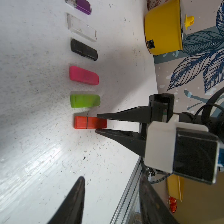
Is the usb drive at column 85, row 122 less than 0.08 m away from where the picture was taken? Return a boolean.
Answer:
False
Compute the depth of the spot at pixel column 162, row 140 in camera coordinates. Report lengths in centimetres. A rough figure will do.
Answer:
Roughly 9 cm.
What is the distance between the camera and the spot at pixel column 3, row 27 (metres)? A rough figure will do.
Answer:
Roughly 0.11 m.
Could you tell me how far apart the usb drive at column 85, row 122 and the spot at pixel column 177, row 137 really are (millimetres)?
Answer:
Roughly 127 mm.
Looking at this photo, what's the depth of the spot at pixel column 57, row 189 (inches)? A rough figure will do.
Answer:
Roughly 6 in.
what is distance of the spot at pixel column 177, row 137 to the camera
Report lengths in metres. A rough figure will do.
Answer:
Roughly 0.09 m.
